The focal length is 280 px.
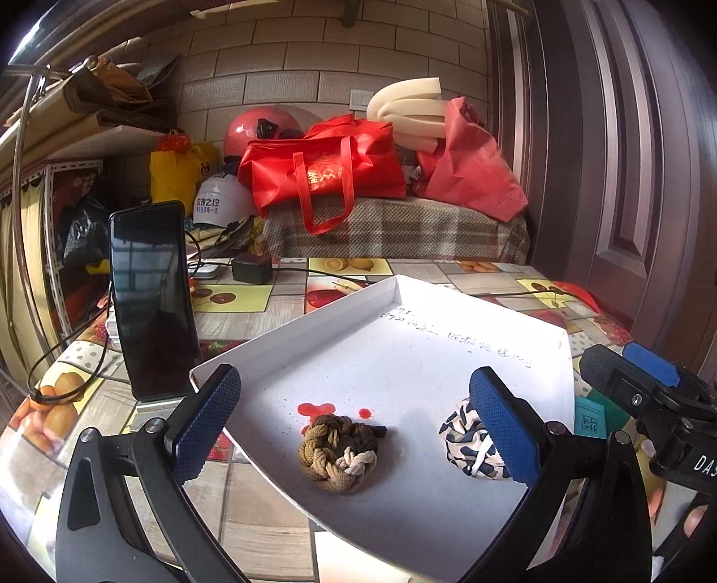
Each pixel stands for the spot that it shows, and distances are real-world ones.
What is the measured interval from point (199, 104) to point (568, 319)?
1.273 m

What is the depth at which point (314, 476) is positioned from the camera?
0.137 m

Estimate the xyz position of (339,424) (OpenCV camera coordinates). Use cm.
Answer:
(-1.1, 8.9, 17.3)

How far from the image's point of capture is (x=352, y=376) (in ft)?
0.810

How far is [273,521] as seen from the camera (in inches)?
4.55

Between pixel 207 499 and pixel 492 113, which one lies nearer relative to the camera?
pixel 207 499

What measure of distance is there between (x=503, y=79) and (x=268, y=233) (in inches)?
38.11

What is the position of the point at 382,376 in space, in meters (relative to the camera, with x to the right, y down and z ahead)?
(0.025, 0.077, 0.249)

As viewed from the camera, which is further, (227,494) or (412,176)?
(412,176)

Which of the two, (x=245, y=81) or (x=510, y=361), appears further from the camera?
(x=245, y=81)

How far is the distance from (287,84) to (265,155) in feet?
1.479

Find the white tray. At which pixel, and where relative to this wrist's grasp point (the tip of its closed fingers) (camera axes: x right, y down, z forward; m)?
(314,314), offset (-0.041, -0.014, 0.145)

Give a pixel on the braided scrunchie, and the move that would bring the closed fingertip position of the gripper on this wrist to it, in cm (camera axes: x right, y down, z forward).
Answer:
(342, 454), offset (-0.8, 6.7, 2.4)

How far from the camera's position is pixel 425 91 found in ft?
1.909

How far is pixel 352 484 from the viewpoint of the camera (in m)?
0.137

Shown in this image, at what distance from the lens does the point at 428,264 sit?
56.7 centimetres

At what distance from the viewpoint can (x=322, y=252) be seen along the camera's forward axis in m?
0.681

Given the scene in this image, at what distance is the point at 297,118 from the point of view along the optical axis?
71.7 cm

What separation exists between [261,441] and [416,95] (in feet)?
2.643
